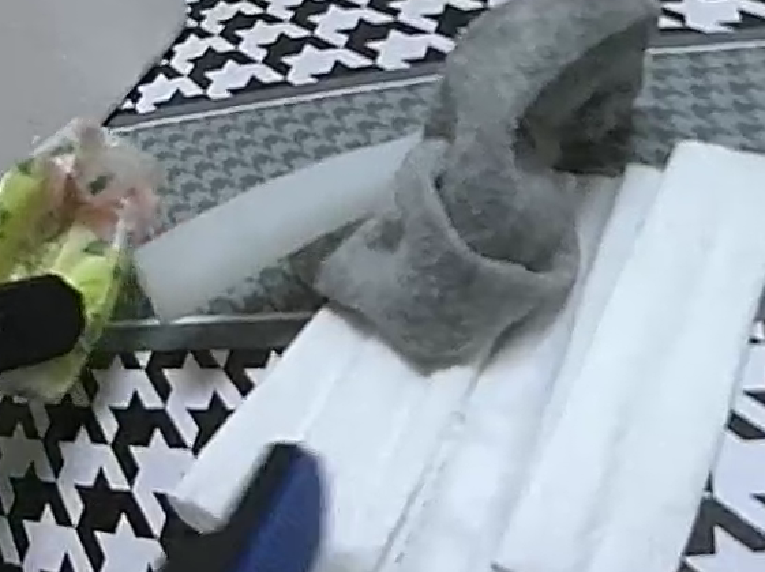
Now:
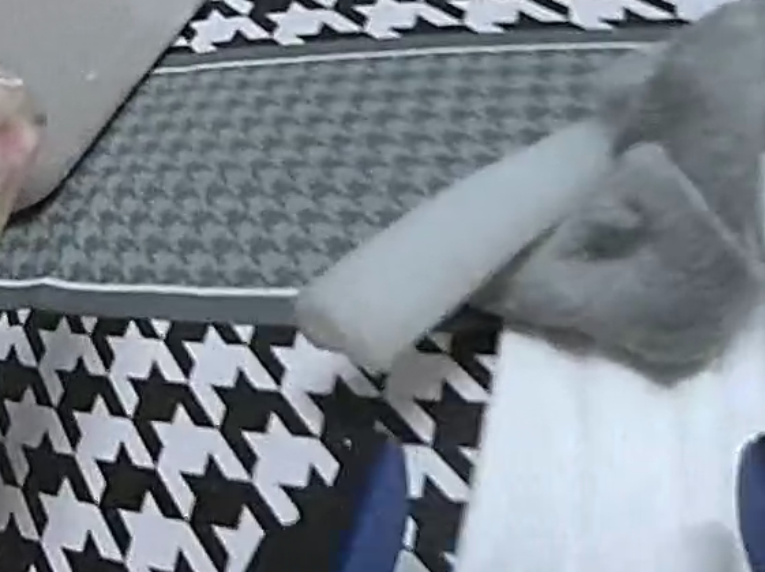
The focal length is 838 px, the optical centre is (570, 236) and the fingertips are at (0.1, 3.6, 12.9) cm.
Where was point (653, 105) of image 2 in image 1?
[442, 105]
